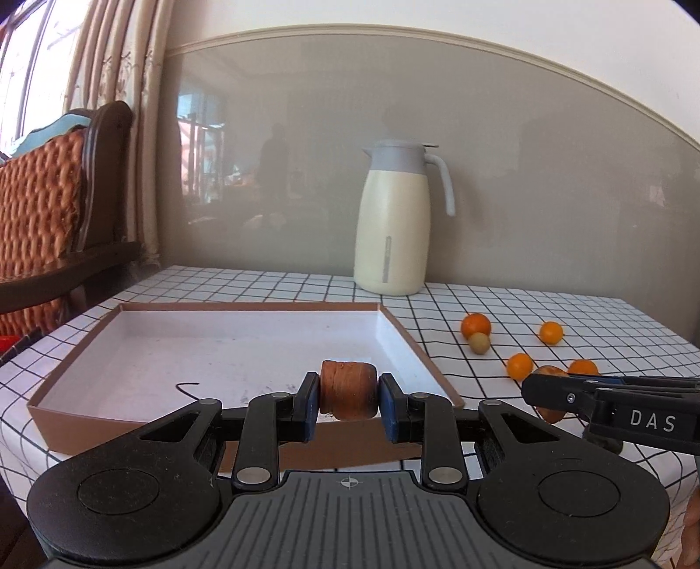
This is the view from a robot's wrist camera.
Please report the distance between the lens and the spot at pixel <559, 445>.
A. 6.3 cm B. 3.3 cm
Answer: A
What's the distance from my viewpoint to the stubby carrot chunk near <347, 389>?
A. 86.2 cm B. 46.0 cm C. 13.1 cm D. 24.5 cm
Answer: C
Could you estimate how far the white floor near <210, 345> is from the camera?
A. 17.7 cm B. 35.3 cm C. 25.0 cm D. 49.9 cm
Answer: B
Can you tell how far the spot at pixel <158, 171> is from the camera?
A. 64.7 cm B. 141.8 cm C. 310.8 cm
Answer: A
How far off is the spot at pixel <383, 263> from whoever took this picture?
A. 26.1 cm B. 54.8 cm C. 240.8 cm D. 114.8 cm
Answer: B
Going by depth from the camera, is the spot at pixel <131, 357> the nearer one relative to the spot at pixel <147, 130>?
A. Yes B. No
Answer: A
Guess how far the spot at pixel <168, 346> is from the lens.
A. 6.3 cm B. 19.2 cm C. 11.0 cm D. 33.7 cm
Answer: D
